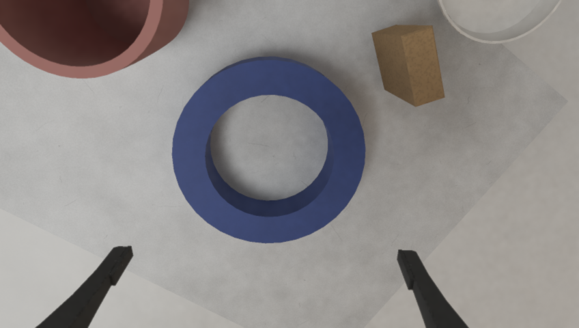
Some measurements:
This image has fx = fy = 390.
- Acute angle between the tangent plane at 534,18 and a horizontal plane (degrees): 67°
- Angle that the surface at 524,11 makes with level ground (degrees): 1°
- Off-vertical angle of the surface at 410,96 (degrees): 1°
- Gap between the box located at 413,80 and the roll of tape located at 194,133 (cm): 2.4 centimetres
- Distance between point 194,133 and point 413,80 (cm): 12.1 centimetres
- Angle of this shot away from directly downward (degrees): 20°
